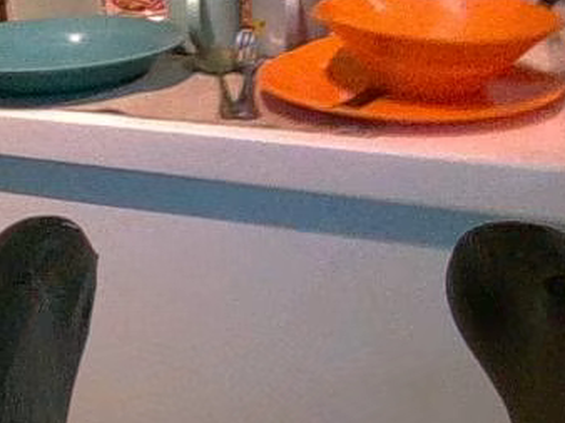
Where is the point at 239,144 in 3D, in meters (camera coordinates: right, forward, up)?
(-0.029, 0.443, 0.044)

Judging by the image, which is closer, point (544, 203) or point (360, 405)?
point (544, 203)

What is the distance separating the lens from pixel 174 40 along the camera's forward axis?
570 mm

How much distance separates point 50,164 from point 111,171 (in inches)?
2.08

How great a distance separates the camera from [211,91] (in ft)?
1.776

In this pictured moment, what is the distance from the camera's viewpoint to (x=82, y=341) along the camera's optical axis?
0.098 m

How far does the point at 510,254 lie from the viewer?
9.4 cm

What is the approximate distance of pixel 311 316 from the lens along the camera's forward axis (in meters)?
0.506

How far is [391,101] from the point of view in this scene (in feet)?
1.609

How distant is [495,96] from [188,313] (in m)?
0.281

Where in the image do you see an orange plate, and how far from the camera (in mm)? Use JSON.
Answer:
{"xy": [493, 96], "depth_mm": 487}

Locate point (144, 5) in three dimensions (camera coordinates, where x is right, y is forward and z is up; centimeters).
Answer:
(-16.5, 79.2, 24.4)

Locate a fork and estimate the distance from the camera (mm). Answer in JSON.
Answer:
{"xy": [239, 106], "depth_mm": 496}

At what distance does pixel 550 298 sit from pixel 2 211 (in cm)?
53.8

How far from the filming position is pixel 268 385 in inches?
21.54

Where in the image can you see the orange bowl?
[440, 39]

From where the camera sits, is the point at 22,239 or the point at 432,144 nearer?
the point at 22,239

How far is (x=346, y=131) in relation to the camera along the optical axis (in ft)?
1.472

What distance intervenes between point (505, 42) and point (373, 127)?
96mm
